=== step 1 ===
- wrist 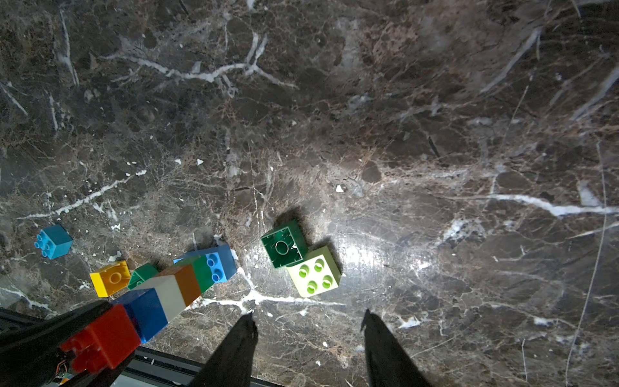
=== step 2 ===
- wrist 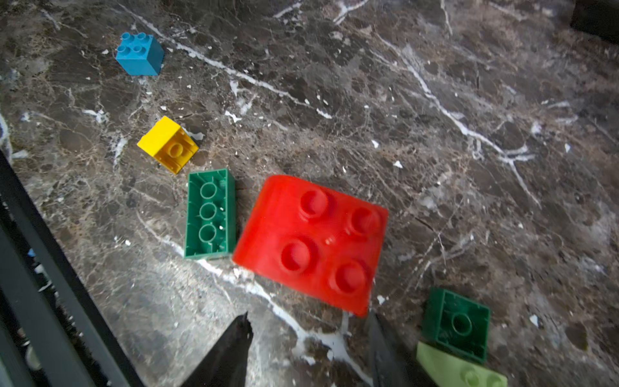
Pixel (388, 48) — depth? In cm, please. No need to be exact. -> about 25 cm
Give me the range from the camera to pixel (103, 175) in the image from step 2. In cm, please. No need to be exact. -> about 20 cm
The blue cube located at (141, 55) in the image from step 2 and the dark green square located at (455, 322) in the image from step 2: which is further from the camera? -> the blue cube
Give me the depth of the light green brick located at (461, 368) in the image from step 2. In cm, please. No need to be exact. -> about 14 cm
